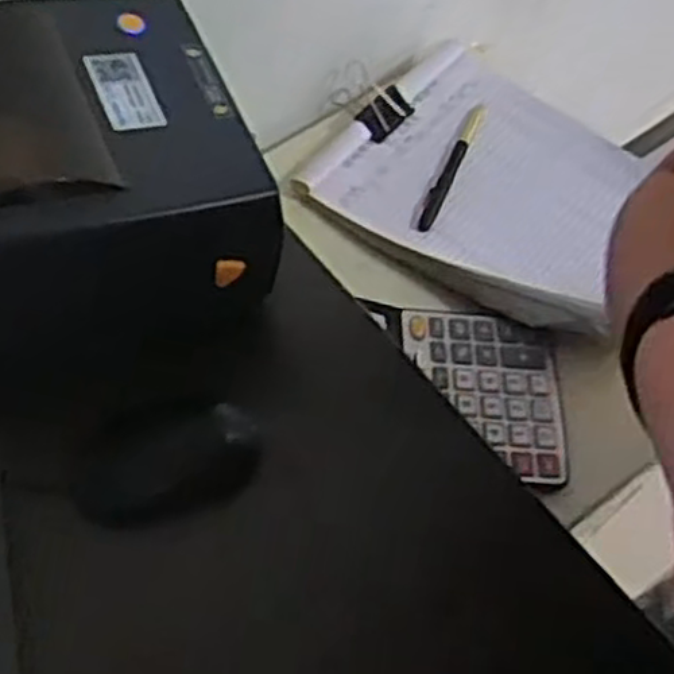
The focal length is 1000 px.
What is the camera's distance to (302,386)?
23.85 inches

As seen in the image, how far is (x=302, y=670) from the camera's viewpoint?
21.87 inches

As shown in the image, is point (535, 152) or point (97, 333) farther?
point (535, 152)

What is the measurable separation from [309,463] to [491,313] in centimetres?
25.8

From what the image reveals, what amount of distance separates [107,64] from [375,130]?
35.7 centimetres

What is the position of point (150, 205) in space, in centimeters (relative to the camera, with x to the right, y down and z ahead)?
(-9.4, -6.6, 49.7)

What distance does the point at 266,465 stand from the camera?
0.587 meters

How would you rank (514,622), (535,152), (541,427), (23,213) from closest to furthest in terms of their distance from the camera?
(23,213) → (514,622) → (541,427) → (535,152)

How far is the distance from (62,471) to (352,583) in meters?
0.180

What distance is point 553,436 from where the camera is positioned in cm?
74.6

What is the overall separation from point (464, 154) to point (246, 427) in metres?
0.379

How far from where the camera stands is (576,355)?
0.771 meters

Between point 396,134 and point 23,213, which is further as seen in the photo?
point 396,134

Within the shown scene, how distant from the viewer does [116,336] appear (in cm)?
59.3

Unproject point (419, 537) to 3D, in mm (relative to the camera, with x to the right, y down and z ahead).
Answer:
(47, 114, 577)

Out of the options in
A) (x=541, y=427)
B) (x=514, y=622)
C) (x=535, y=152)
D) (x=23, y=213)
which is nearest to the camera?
(x=23, y=213)

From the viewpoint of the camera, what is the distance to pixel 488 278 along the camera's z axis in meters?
0.782

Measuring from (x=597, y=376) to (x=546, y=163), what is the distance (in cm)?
20.2

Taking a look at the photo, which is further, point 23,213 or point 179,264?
point 179,264

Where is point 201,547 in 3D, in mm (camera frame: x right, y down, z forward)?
(-78, 121, 573)

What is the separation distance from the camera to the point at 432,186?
844mm

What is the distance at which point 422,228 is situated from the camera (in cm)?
82.7

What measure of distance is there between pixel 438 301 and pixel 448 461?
0.218m
